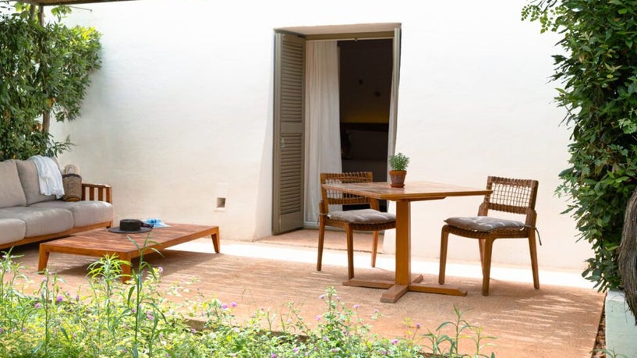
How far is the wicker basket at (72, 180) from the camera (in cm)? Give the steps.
Opposite edges: (71, 164), (73, 201)
Physical size ≈ 39.5 cm
Size in the image = √((73 - 71)² + (201 - 164)²) = 37 px
Focal length ≈ 790 px
Depth = focal length × physical size / size in the image = 790 × 39.5 / 37 = 843.4 cm
